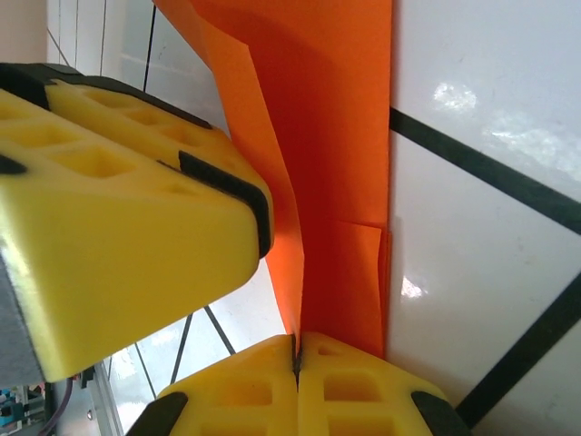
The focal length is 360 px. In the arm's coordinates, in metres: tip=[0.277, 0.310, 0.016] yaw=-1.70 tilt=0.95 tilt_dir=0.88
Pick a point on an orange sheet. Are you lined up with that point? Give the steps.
Orange sheet: pixel (300, 67)
Spot straight below the gripper: (318, 347)
Gap right in the picture ≈ 0.005 m (measured parallel to the ground, though from here the point appears left of the landing spot)
Gap up in the picture ≈ 0.073 m
Picture right, in the arm's axes = (cos(yaw), sin(yaw)) = (cos(-1.70), sin(-1.70)) = (-0.129, -0.992)
Picture up, in the arm's axes = (-sin(yaw), cos(yaw)) = (0.992, -0.129)
Move = gap right * picture right + gap up * picture up = 0.005 * (-0.129, -0.992) + 0.073 * (0.992, -0.129) = (0.072, -0.014) m
Goal = tip + move = (0.277, 0.310) + (0.072, -0.014) = (0.349, 0.296) m
Distance to move = sqrt(0.072^2 + (-0.014)^2) = 0.073 m
Lined up (within 0.02 m)? 0.073 >= 0.02, so no
